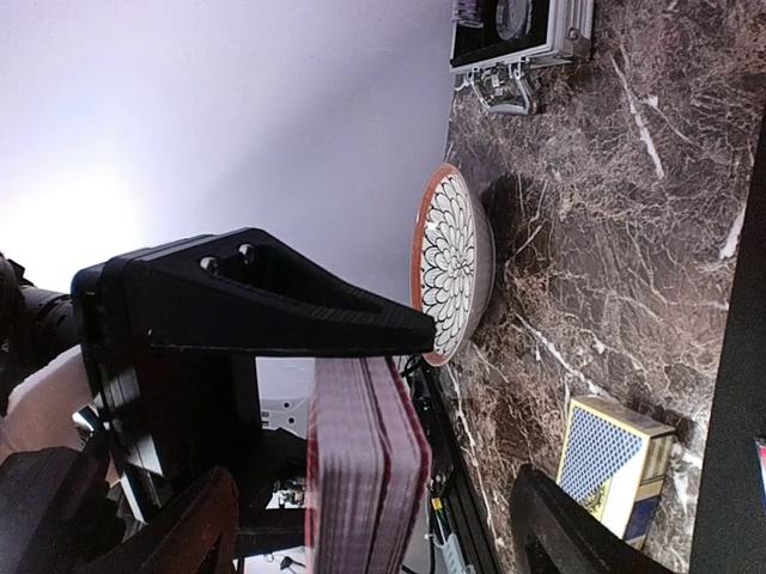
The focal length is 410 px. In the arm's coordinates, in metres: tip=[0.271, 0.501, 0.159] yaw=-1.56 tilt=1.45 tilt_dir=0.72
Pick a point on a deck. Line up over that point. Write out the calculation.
Deck: pixel (365, 468)
Going straight down, the gripper lands at: (373, 495)
Error right in the picture ≈ 0.036 m
Error up in the picture ≈ 0.009 m
Picture right, in the arm's axes = (cos(yaw), sin(yaw)) = (cos(-1.56), sin(-1.56)) = (0.011, -1.000)
Picture up, in the arm's axes = (-sin(yaw), cos(yaw)) = (1.000, 0.011)
Move = error right × picture right + error up × picture up = 0.036 × (0.011, -1.000) + 0.009 × (1.000, 0.011) = (0.009, -0.036) m
New position = tip + move = (0.271, 0.501) + (0.009, -0.036) = (0.280, 0.465) m
Distance to move = √(0.009² + (-0.036)²) = 0.037 m
Lined up already (within 0.02 m)? 0.037 ≥ 0.02, so no
